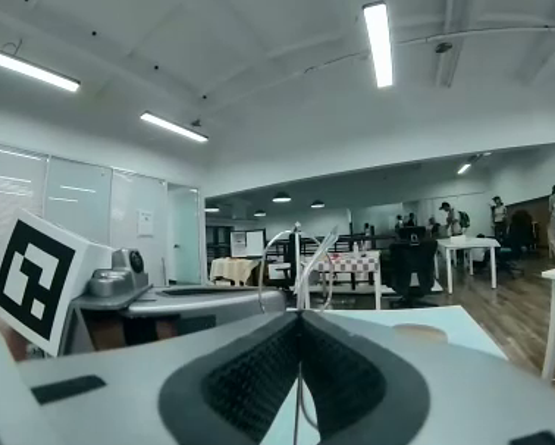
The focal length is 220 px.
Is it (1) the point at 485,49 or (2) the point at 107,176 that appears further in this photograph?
(2) the point at 107,176

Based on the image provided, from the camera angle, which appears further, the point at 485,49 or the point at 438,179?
the point at 438,179

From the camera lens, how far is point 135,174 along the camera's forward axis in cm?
360.7

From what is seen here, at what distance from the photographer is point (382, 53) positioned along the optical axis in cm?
163.9

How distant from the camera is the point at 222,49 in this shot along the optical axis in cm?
250.9

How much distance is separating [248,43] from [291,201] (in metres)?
3.640

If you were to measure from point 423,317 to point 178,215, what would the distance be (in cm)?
531.9

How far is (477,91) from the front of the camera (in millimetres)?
2385

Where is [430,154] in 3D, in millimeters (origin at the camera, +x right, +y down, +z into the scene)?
(2348, -1022, 2841)

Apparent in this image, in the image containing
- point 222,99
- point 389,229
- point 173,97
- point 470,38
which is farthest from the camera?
point 389,229

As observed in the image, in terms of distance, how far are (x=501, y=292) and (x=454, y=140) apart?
2.331 metres

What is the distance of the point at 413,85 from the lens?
2.900m

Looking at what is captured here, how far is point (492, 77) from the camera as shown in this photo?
2.200 metres

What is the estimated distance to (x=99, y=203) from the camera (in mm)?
3064

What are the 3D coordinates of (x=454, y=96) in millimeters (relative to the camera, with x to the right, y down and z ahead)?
(2828, -2023, 2593)

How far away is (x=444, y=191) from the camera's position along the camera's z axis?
13.675ft

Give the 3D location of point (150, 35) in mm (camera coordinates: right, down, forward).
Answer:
(-1681, -2304, 2094)

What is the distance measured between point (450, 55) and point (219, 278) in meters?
4.764

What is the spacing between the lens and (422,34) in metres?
1.904

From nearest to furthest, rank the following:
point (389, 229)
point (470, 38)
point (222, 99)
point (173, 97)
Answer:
point (470, 38) < point (173, 97) < point (222, 99) < point (389, 229)

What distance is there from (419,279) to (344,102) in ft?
10.269

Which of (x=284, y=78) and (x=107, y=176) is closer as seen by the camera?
(x=284, y=78)

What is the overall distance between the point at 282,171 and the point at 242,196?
160.5 cm
